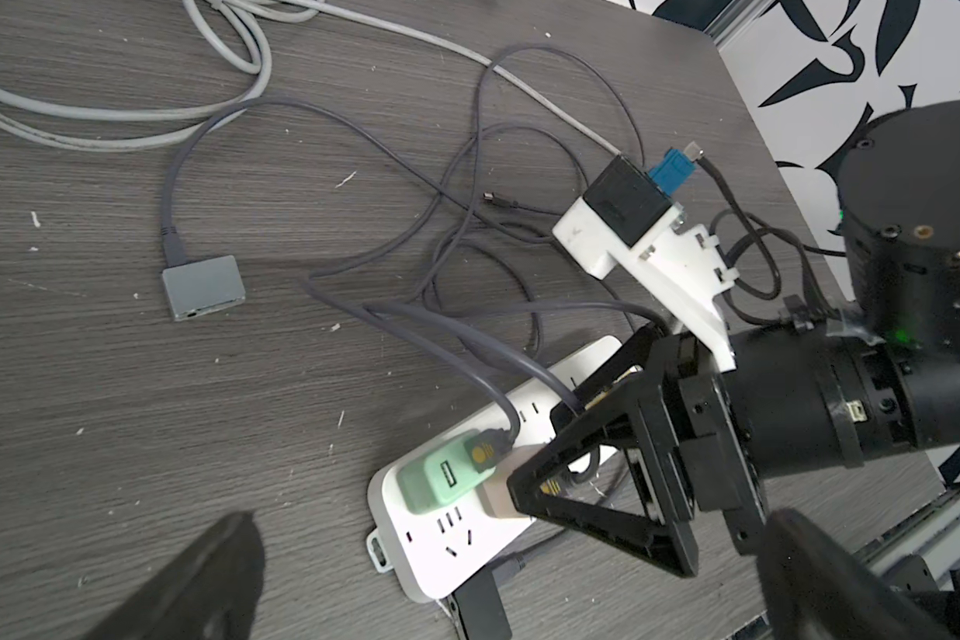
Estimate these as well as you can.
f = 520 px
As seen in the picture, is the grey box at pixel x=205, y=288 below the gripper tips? No.
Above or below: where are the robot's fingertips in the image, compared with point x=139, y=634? The robot's fingertips appear above point x=139, y=634 in the image.
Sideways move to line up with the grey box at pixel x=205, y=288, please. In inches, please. The lateral move that lines the hand up with the grey box at pixel x=205, y=288 is 7.0 in to the left.
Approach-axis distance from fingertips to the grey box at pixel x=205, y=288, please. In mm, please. Ignoring sideways offset, the grey box at pixel x=205, y=288 is ahead of the fingertips along the tool axis by 206 mm.
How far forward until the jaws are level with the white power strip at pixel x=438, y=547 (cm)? For the fingertips to be even with the white power strip at pixel x=438, y=547, the arm must advance 12.9 cm.
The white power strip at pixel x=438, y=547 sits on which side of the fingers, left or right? To reach the white power strip at pixel x=438, y=547, the hand has to go left.
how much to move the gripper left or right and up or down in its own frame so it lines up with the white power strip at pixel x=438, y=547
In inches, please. The in-plane displacement from the gripper axis to the white power strip at pixel x=438, y=547 amounts to 1.4 in to the left and 7.3 in down.
